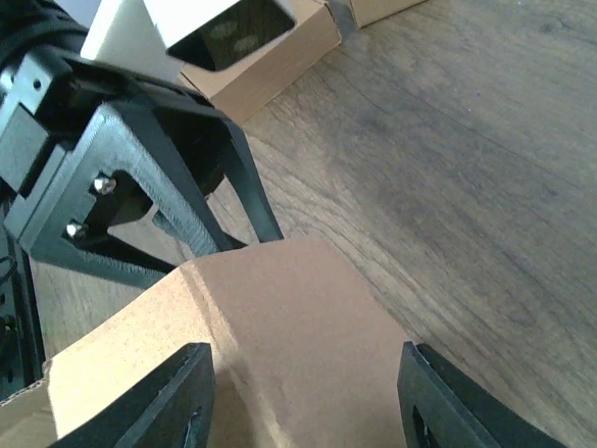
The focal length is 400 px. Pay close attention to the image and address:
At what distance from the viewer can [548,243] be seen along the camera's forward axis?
29.1cm

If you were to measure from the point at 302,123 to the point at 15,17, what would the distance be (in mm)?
313

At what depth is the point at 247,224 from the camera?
0.406 m

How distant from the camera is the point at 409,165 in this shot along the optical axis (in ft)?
1.208

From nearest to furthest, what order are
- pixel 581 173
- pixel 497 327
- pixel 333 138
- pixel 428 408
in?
pixel 428 408, pixel 497 327, pixel 581 173, pixel 333 138

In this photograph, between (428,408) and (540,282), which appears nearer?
(428,408)

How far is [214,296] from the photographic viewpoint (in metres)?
0.108

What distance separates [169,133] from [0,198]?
0.216ft

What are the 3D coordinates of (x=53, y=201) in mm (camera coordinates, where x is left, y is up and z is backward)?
(83, 8, -135)

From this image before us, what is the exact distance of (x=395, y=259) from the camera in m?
0.329

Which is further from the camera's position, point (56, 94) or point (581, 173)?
point (581, 173)

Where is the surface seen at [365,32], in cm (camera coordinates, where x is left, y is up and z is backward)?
(-8.3, 23.6, -48.6)

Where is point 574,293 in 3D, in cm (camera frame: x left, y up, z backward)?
(-18.9, -4.7, -26.9)

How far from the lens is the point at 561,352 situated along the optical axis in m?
0.255

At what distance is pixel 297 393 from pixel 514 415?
0.160ft

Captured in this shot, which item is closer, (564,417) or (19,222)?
(19,222)

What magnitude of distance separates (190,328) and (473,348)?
0.774ft

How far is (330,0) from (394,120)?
0.848ft

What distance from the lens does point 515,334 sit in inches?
10.64

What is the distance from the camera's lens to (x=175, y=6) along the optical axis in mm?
128

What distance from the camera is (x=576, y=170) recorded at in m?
0.309

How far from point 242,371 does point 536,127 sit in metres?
0.349

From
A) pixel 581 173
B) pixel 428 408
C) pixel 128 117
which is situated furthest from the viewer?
pixel 581 173
